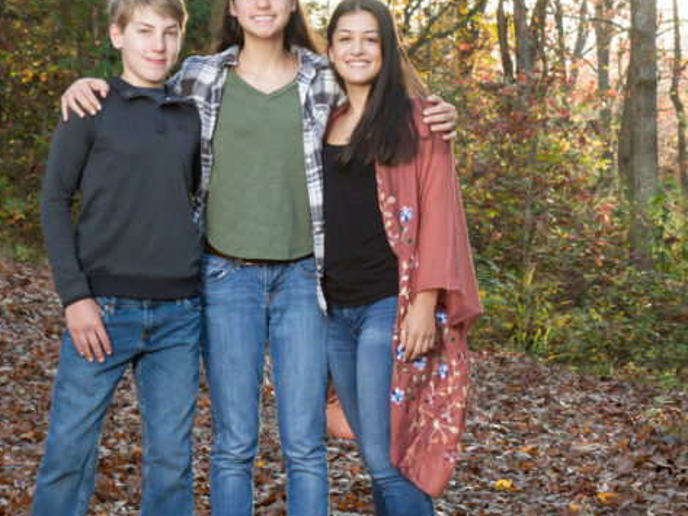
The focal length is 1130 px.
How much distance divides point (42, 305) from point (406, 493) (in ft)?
22.6

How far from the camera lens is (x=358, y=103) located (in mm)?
3816

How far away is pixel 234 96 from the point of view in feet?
12.4

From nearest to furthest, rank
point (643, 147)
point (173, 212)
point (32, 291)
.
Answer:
point (173, 212), point (32, 291), point (643, 147)

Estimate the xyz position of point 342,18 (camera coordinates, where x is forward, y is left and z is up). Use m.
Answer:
(3.76, 0.00, 0.79)

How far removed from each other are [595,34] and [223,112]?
23947 millimetres

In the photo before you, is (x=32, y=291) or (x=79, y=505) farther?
(x=32, y=291)

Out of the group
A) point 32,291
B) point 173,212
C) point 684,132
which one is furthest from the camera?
point 684,132

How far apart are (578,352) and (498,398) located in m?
2.30

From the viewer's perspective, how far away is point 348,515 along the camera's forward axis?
5.38 m

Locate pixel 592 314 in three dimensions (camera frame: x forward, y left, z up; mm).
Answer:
(10613, -2370, -540)

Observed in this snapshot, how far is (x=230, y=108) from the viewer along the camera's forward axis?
3.77 meters

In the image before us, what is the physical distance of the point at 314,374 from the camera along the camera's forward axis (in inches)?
149

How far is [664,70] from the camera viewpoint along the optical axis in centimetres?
2877

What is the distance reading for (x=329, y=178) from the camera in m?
3.75

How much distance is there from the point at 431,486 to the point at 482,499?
213cm

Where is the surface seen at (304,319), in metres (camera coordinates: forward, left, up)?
(3.74, 0.13, -0.20)

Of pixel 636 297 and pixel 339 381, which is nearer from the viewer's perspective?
pixel 339 381

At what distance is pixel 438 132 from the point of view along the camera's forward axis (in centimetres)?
373

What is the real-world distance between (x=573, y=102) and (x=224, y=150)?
10566mm

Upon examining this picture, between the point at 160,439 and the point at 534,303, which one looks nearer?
the point at 160,439

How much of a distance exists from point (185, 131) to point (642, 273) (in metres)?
8.04

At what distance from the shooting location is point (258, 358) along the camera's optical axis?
3.81 m
